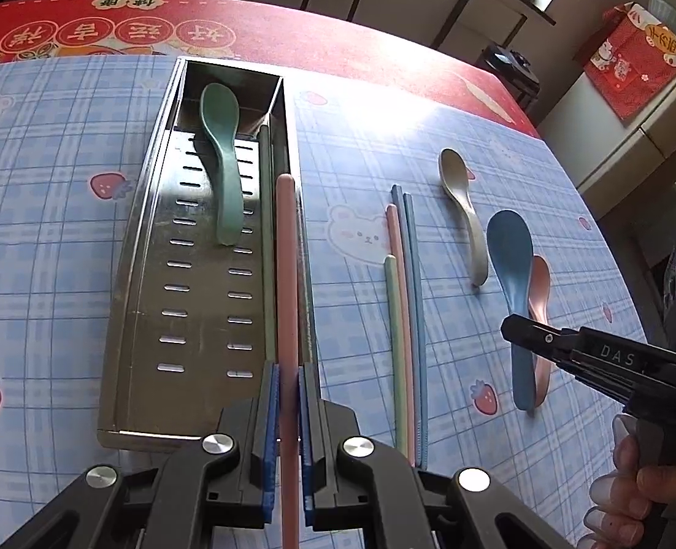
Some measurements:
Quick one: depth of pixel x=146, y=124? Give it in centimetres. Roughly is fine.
25 cm

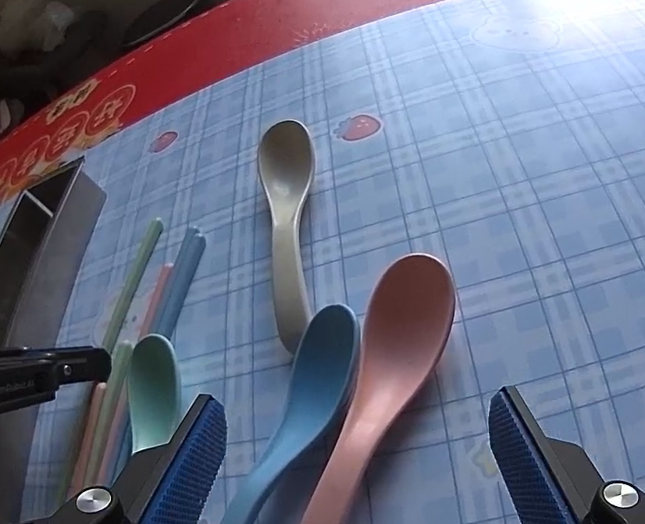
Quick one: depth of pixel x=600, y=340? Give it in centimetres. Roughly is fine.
17 cm

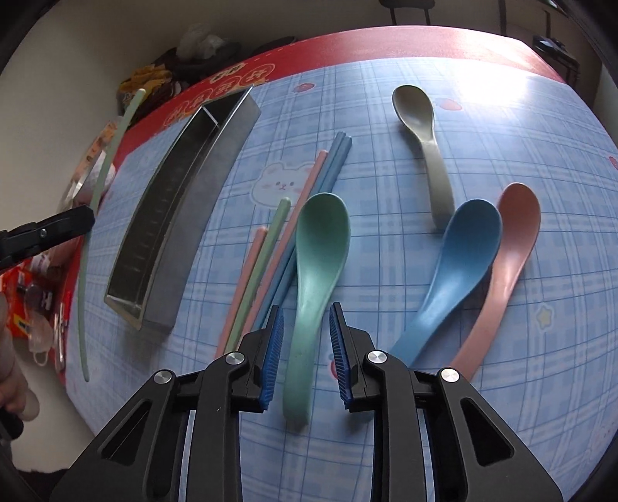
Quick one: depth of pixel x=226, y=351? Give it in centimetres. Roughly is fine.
16 cm

